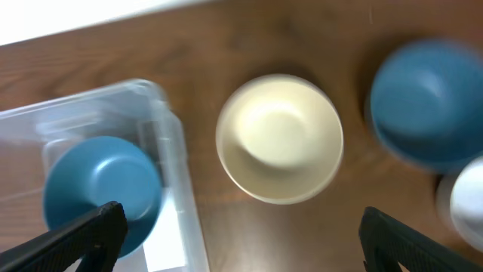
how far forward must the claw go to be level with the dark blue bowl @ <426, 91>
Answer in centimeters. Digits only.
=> 30.6
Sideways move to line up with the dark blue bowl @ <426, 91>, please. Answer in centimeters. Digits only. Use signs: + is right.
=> 29.3
